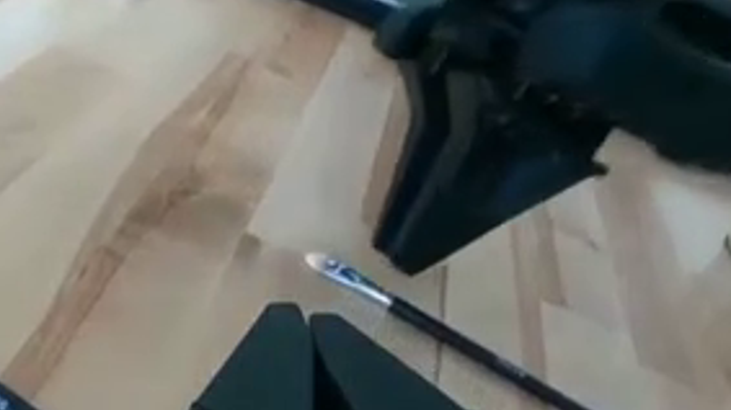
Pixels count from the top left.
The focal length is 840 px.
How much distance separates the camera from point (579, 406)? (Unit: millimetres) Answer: 325 millimetres
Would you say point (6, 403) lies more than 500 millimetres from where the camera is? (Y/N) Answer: N
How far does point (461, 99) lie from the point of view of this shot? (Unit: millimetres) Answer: 309 millimetres
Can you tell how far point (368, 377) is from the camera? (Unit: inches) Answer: 3.4 inches
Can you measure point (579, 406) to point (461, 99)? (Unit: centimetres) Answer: 12.2 centimetres
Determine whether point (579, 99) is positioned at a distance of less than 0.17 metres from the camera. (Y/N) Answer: N
